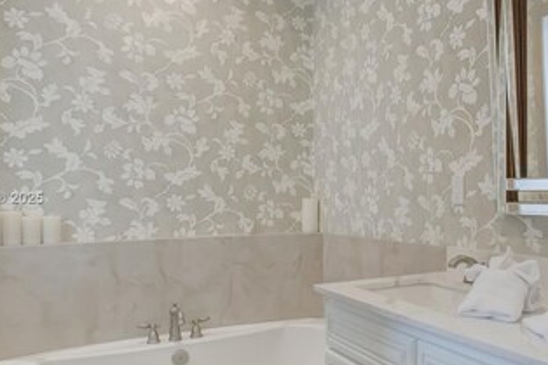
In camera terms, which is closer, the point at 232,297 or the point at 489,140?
the point at 489,140

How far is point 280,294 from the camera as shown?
284 centimetres

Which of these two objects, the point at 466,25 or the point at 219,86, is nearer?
the point at 466,25

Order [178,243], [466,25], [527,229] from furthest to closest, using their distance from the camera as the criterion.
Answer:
[178,243] > [466,25] > [527,229]

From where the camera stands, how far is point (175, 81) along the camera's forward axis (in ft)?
9.06

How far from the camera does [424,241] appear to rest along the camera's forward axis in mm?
1967

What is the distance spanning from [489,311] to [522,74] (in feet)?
2.62

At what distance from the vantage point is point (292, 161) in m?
2.97

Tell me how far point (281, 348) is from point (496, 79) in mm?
1841

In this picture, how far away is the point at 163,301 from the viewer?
267 cm

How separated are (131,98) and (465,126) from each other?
168cm

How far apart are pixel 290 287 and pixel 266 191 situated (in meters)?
0.56

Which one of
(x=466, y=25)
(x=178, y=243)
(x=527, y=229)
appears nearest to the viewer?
(x=527, y=229)

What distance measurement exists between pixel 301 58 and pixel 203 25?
22.5 inches

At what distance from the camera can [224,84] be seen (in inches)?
112

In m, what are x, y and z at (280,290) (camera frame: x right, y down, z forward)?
(0.05, 0.61, 2.84)

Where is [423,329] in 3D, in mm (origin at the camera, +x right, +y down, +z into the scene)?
(382, 376, 1211)

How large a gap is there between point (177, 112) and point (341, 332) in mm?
1575

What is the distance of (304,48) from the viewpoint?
3.02 metres

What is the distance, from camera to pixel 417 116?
6.62 feet

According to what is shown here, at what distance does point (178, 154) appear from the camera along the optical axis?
9.04 ft

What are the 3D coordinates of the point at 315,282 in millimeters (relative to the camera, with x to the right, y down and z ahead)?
(253, 581, 2889)
